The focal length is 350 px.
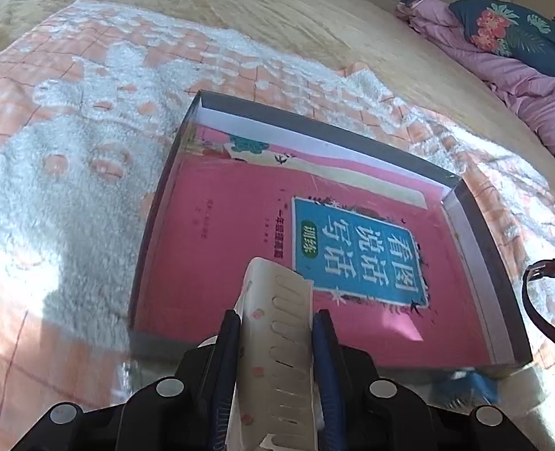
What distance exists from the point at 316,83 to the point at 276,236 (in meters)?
0.313

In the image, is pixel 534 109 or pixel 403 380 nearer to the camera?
pixel 403 380

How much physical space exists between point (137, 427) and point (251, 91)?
39.1 centimetres

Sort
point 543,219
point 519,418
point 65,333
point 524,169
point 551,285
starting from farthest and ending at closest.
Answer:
point 524,169, point 543,219, point 551,285, point 519,418, point 65,333

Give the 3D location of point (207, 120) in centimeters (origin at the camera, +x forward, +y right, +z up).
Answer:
(31.4, -6.4, 9.8)

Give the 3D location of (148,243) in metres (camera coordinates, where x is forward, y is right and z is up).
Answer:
(0.187, -0.072, -0.010)

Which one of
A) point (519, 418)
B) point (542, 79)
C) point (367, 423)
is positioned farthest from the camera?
point (542, 79)

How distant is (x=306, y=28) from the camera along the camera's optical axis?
0.678m

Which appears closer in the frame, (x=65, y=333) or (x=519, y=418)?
(x=65, y=333)

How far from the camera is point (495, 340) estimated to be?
266mm

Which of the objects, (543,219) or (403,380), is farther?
(543,219)

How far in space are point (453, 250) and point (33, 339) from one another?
36.9cm

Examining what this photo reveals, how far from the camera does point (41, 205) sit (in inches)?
8.15

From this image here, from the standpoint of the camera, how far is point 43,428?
0.181 feet

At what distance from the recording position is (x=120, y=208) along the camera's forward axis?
231mm

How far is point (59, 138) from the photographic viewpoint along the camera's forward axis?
25.1cm

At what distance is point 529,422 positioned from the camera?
0.221m

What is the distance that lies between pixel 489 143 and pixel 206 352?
0.674 meters

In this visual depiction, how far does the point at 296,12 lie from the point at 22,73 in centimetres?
68.0

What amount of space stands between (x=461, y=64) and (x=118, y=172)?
1.465 meters

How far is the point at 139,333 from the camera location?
0.147m

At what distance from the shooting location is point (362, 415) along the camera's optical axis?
0.228 ft

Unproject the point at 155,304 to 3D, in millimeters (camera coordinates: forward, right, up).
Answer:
(197, -72, -46)
